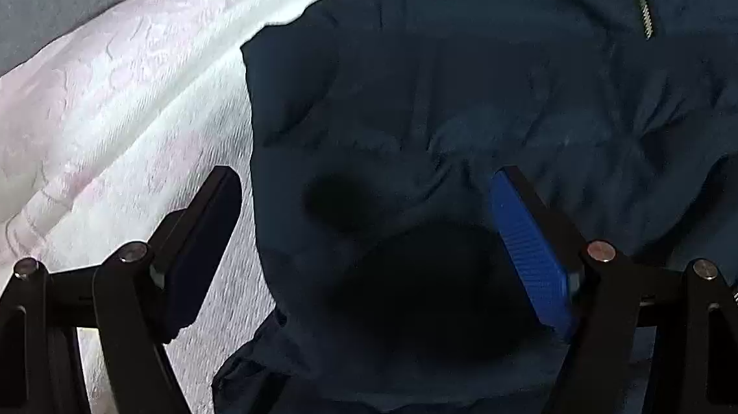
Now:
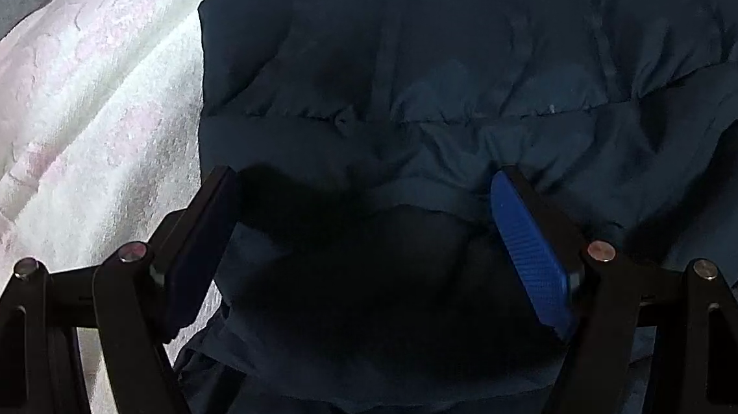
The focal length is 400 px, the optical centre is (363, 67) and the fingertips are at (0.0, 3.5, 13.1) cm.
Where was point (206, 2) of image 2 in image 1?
[250, 45]
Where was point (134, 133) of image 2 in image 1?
[176, 161]
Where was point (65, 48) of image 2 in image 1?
[99, 75]
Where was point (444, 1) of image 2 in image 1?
[470, 53]
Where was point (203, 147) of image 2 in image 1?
[256, 175]
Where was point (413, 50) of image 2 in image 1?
[446, 94]
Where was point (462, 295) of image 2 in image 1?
[487, 301]
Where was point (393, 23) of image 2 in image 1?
[427, 69]
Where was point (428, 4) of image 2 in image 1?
[456, 55]
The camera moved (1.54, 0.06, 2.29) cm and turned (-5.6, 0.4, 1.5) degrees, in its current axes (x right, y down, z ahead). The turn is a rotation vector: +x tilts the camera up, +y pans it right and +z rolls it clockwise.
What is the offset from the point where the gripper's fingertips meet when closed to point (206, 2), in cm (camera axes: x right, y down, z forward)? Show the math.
Same point in image 1: (250, 45)
Lens distortion: too large to triangulate
Depth by eye ≈ 18.1 cm
Right of the camera ≈ -7.6 cm
Down from the camera ≈ -3.1 cm
Offset = (right, down, depth) - fingertips = (-7.6, -3.1, 18.1) - (0.0, 3.5, 13.1) = (-7.6, -6.6, 5.0) cm
Is that point where the fingertips would close? no
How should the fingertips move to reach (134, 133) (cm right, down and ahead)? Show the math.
Same point in image 1: (176, 161)
Lens distortion: too large to triangulate
Depth by eye ≈ 18.6 cm
Right of the camera ≈ -12.2 cm
Down from the camera ≈ 3.5 cm
Offset = (right, down, depth) - fingertips = (-12.2, 3.5, 18.6) - (0.0, 3.5, 13.1) = (-12.2, 0.0, 5.5) cm
Is that point where the fingertips would close? no
